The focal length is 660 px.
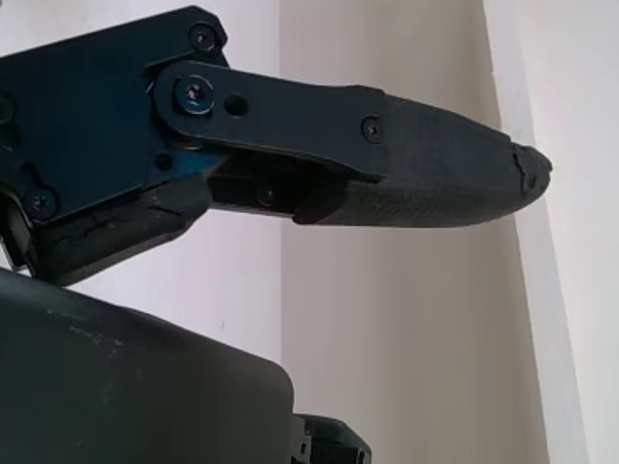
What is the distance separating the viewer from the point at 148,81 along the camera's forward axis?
0.282 feet

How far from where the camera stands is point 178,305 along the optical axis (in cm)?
41.0

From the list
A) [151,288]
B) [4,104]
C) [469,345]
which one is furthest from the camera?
[469,345]

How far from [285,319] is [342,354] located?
2.95 inches

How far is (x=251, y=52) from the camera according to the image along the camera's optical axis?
25.40 inches

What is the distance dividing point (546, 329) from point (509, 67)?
11.63 inches

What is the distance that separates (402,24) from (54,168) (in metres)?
0.954

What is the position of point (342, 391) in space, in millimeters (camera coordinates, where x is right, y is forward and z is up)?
(34, 740, -175)

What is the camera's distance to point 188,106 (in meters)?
0.083

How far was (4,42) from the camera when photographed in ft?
0.791

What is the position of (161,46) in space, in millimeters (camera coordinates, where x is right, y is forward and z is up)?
(-20, 88, 26)

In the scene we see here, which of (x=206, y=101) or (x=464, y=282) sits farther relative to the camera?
(x=464, y=282)

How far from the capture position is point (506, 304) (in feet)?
2.479

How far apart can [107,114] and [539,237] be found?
66.1cm

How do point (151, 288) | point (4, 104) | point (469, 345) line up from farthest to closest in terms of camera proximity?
point (469, 345)
point (151, 288)
point (4, 104)

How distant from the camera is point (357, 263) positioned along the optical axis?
0.784 meters

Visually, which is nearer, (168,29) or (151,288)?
(168,29)

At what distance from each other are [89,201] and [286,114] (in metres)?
0.029

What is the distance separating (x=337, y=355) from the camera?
2.467ft

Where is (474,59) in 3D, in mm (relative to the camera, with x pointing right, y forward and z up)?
(224, 923, 238)

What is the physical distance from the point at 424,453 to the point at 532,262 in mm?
231

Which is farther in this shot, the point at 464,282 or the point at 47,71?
the point at 464,282

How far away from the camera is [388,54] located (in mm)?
949
